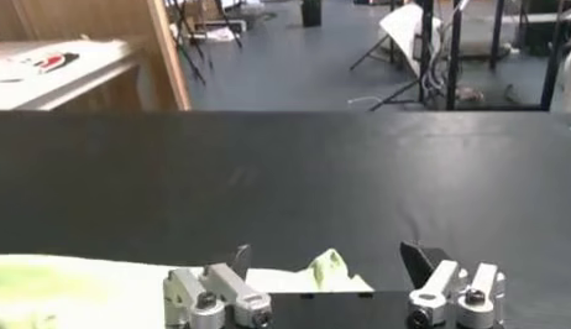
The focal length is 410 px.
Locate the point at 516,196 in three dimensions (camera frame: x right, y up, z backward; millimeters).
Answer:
(208, -28, -355)

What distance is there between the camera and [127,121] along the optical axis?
61.0 centimetres

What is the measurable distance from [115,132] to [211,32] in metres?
4.684

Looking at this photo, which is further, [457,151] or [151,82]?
[151,82]

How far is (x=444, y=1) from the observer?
3.859 metres

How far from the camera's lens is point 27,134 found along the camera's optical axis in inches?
24.00

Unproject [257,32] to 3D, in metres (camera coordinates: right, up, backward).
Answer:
(-0.335, 1.611, -4.979)

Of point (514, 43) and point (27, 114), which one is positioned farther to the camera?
point (514, 43)

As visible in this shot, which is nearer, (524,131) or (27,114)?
(524,131)

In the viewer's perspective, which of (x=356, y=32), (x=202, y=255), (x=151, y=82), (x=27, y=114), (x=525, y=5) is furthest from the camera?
(x=356, y=32)

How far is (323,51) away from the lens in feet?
12.967

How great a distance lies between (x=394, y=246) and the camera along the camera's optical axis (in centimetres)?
32.0

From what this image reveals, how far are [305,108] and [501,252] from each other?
247.0cm

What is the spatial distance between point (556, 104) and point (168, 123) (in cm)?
251.1

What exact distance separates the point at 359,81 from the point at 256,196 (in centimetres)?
282.4

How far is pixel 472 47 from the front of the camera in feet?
11.007

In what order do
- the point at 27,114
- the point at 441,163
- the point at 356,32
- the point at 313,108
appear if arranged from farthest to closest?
the point at 356,32 → the point at 313,108 → the point at 27,114 → the point at 441,163

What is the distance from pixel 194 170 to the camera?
18.23 inches

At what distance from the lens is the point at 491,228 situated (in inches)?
12.70

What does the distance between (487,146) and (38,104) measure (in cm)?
85.2

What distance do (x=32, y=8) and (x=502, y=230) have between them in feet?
5.410

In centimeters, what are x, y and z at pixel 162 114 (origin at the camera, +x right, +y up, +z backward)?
(-18.4, 7.5, -62.0)

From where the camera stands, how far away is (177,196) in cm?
42.1
